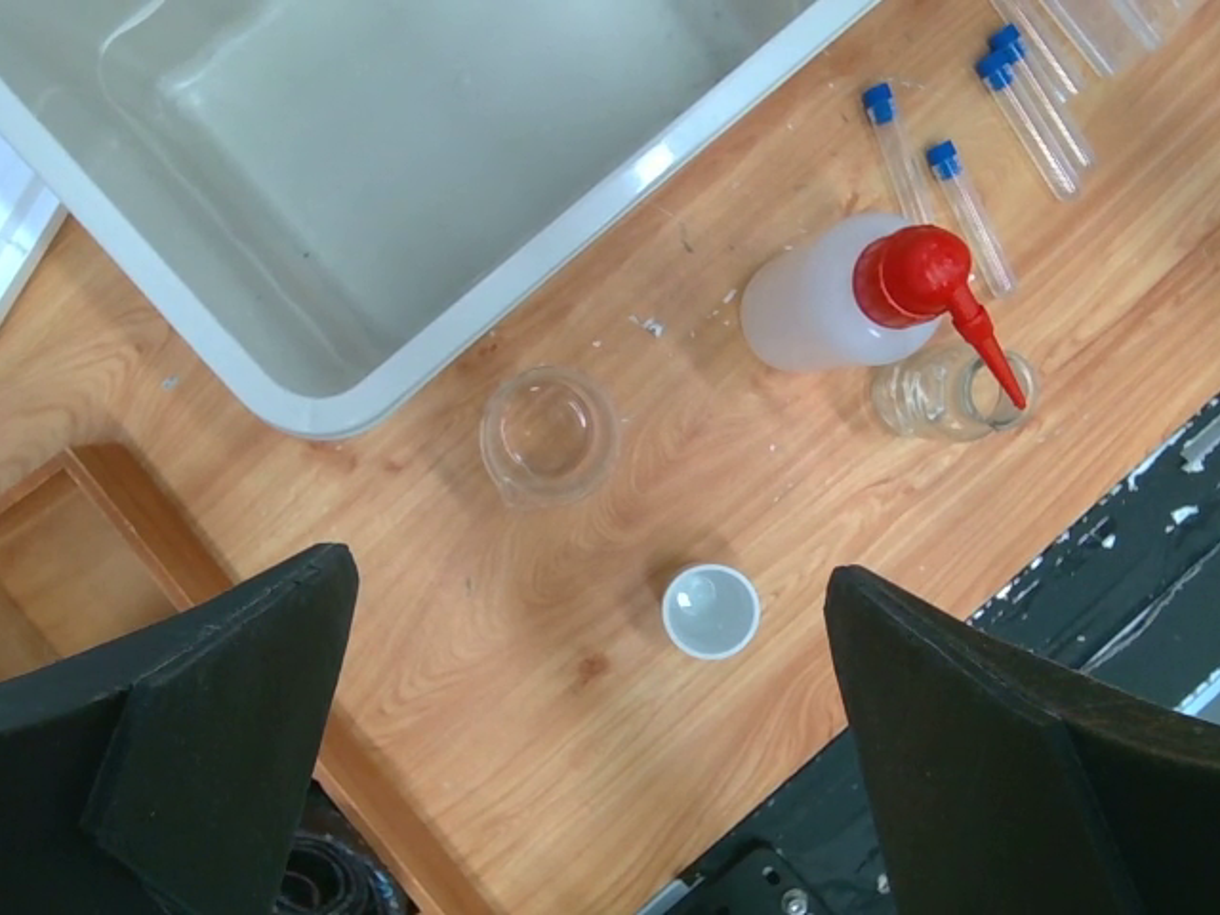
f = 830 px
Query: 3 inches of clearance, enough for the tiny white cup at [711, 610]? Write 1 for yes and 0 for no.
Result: 1
